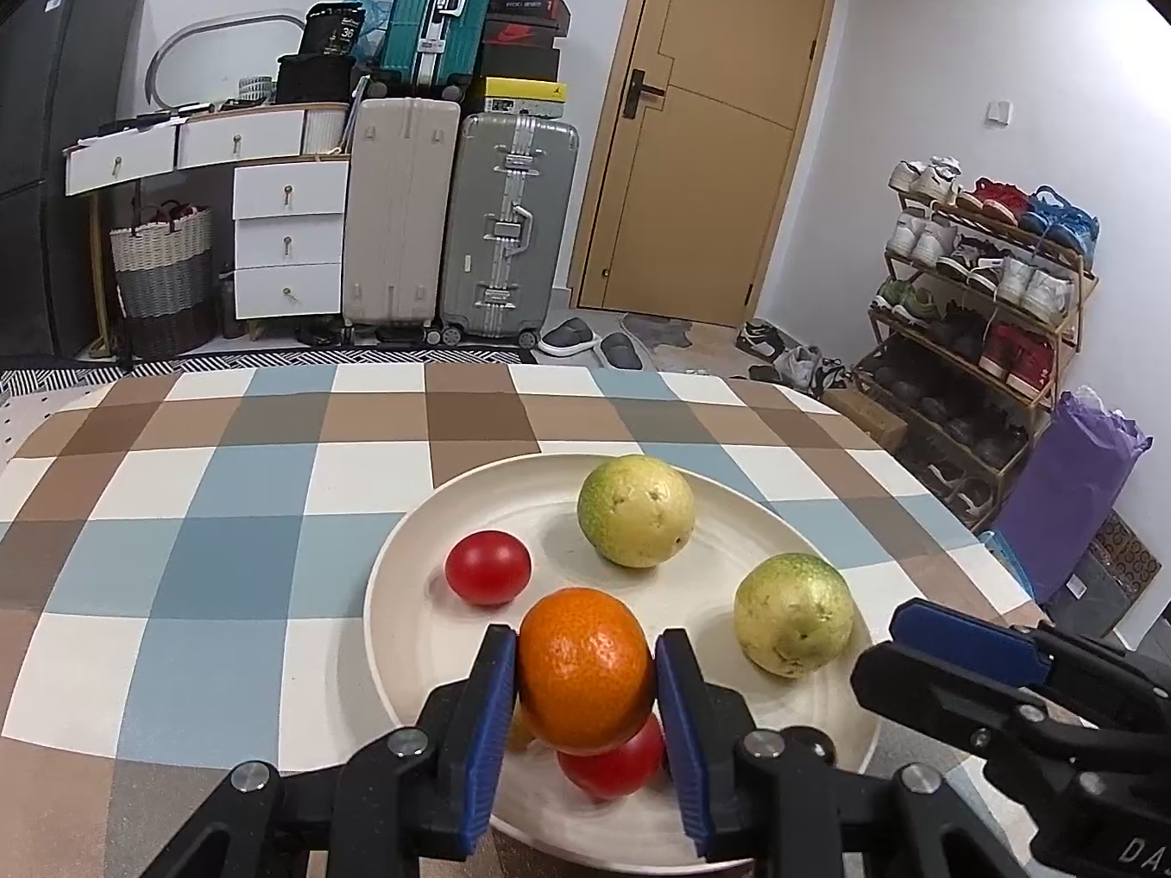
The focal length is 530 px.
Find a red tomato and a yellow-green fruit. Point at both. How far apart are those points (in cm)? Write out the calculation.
Red tomato: at (487, 568), depth ≈ 21.0 cm
Yellow-green fruit: at (636, 511), depth ≈ 23.0 cm
Offset in the image plane ≈ 6.5 cm
Depth offset = 23.0 − 21.0 = 2.0 cm
Total distance = √(offset in the image plane² + depth offset²) = √(6.5² + 2.0²) = 6.8 cm
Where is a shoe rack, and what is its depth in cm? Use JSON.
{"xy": [1010, 393], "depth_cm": 114.4}
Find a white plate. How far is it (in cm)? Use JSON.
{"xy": [420, 631], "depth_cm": 20.2}
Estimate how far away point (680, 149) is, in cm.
246.0
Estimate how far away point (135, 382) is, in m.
0.325
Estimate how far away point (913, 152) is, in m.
1.801
